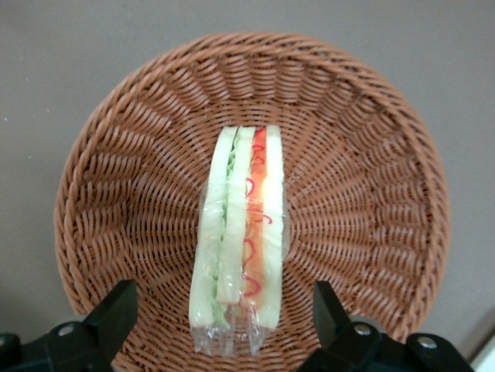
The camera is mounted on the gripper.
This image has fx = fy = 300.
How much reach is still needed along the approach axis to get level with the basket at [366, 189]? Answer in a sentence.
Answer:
Moving straight along its axis, the tool tip reaches the level of the basket after 10.6 cm.
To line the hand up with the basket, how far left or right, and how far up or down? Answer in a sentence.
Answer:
Lining the jaws up with the basket requires a translation of 11.6 cm to the right and 3.6 cm up.
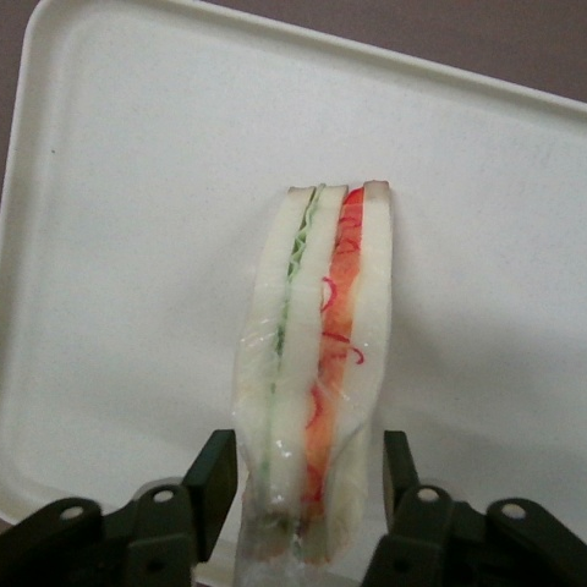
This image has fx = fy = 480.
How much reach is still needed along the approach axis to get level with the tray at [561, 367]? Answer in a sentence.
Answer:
Moving straight along its axis, the tool tip reaches the level of the tray after 5.6 cm.
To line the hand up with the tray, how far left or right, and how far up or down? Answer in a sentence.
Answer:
Lining the jaws up with the tray requires a translation of 11.1 cm to the right and 1.2 cm up.
